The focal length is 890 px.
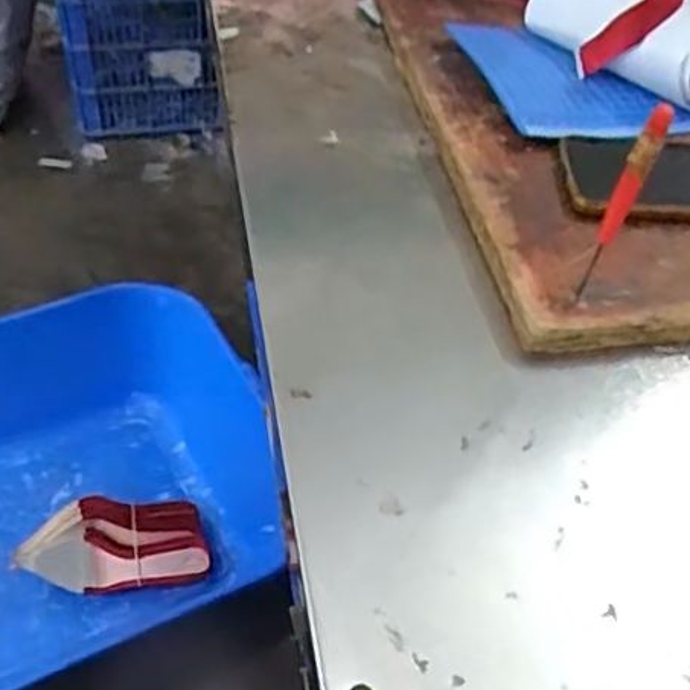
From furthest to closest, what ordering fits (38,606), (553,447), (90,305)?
(90,305), (38,606), (553,447)

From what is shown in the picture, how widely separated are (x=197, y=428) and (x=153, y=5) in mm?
907

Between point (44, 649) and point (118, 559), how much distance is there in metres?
0.139

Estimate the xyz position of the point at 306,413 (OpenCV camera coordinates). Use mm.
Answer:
(-20, 36, 458)

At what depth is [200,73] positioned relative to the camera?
1.799 metres

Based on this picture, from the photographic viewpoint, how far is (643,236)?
1.704ft

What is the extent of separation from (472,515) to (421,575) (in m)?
0.040

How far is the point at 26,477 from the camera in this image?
1257mm

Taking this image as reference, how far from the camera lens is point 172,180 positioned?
1771mm

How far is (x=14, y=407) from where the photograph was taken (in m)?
1.248

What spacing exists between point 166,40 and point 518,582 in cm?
165.2

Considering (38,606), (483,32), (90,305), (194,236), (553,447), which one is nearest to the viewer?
(553,447)

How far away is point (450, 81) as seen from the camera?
24.88 inches

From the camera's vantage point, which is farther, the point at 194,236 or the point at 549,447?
the point at 194,236

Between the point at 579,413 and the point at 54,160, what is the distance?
1.577 m

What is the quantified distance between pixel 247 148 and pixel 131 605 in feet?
2.307

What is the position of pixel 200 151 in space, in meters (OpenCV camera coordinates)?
(-0.298, -0.397, 1.857)

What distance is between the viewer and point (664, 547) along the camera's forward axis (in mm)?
398

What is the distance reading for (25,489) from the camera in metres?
1.246

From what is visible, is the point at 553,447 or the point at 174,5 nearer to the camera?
the point at 553,447

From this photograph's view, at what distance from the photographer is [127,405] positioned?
131.7cm

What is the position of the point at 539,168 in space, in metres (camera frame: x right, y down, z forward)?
(0.121, -0.109, 0.561)
